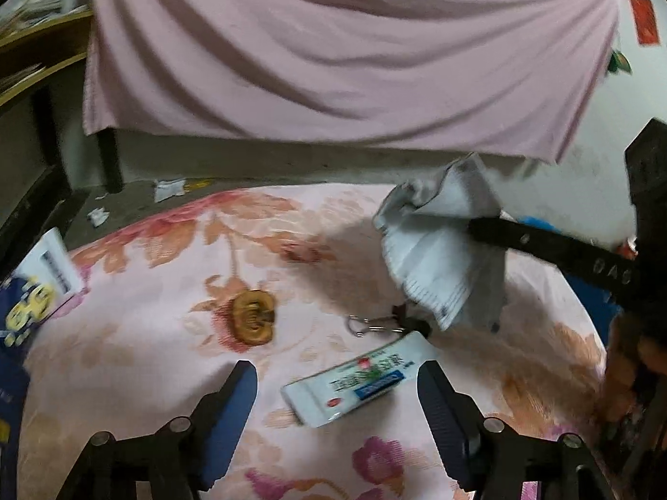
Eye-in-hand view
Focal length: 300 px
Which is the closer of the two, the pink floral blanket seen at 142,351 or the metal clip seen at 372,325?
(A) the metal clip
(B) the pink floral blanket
(B)

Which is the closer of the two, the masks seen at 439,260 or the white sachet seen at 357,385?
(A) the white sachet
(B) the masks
(A)

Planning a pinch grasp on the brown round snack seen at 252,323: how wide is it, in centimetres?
2.3 centimeters

